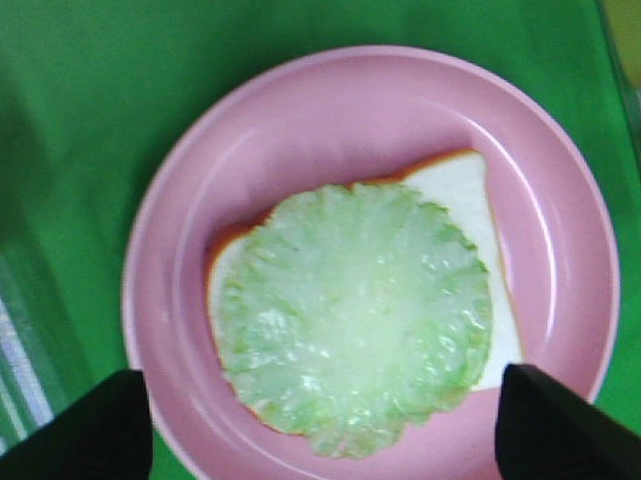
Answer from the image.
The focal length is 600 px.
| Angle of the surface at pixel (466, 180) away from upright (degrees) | 81° |
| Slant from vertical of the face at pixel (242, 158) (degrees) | 60° |
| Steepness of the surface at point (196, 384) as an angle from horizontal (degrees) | 34° |
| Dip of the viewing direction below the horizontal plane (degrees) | 77° |
